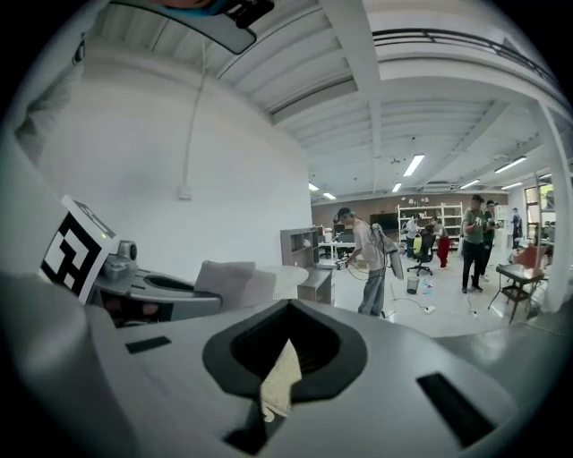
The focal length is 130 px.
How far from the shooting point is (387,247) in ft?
4.528

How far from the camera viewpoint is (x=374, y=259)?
1439 millimetres

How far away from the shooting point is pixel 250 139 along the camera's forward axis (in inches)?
46.82

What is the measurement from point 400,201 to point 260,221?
529.8 centimetres

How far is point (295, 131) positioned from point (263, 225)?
5.341 ft

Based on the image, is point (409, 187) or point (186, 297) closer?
point (186, 297)

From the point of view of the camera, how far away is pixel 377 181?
3908mm

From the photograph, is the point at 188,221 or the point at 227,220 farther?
the point at 227,220

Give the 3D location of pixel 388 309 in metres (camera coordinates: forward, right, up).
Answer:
(1.667, 1.554, -1.220)

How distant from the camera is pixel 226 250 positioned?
100.5 cm

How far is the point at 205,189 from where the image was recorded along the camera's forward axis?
2.804 feet

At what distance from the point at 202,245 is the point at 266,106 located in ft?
5.601

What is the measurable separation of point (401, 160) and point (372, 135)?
1563mm

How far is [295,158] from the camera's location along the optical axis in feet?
6.369

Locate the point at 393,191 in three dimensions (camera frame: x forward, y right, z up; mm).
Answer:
(4279, 3962, 1504)

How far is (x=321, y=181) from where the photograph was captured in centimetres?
415.6

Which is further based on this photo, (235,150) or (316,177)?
(316,177)

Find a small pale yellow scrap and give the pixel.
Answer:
(279,389)
